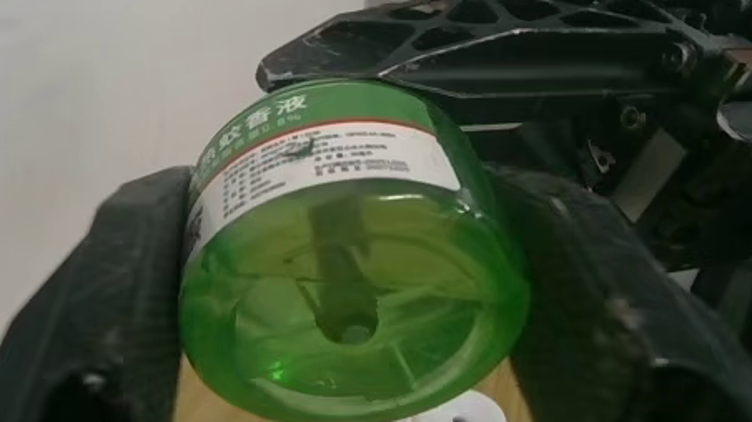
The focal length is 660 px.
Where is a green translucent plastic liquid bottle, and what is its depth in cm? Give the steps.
Position in the image: (355, 289)
Opposite edges: (185, 254), (518, 254)
Span in the image = 518 − 185 = 333 px
Real span ≈ 3.8 cm
Depth = focal length × real span ÷ span in the image = 660 × 3.8 ÷ 333 = 7.5 cm
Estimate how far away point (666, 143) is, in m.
0.115
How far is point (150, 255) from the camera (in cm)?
7.3
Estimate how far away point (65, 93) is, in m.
0.340
